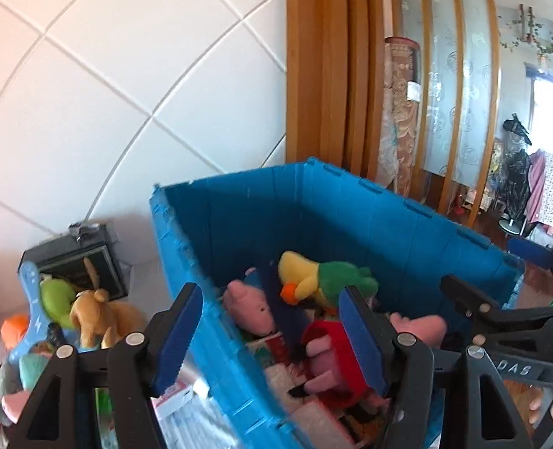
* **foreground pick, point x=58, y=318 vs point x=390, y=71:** point x=58, y=318
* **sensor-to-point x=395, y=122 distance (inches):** 44
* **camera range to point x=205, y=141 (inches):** 29
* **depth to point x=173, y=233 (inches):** 12
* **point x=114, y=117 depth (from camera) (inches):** 21
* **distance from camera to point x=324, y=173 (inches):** 24
